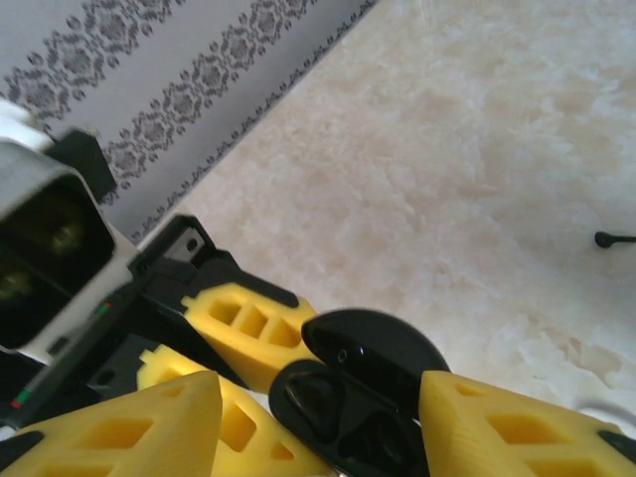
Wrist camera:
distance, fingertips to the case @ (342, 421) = 0.7 in
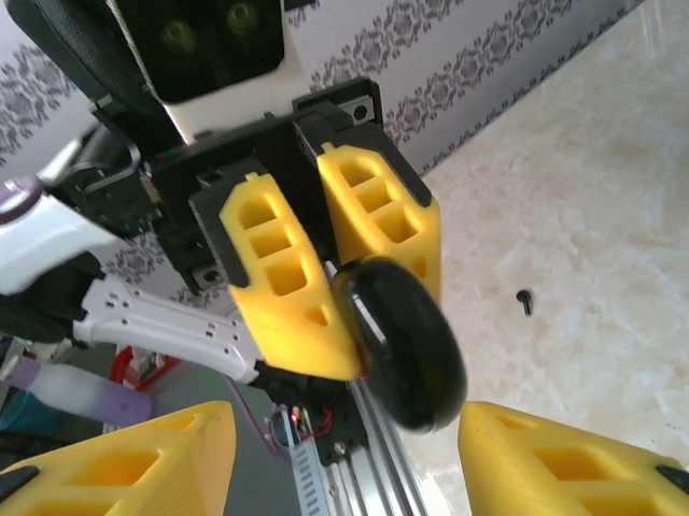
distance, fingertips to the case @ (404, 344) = 0.8 in
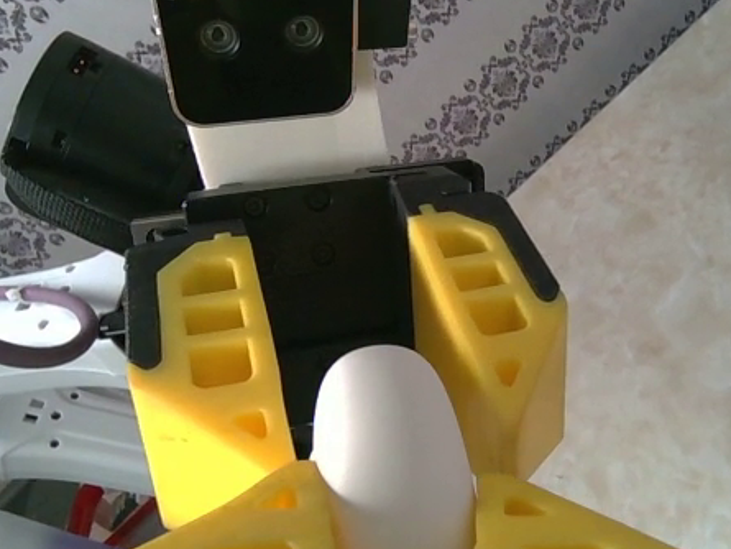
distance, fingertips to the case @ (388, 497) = 0.7 in
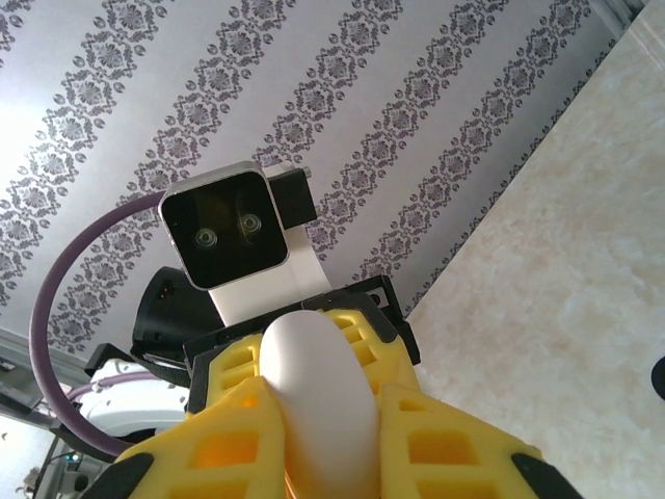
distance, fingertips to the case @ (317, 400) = 0.7 in
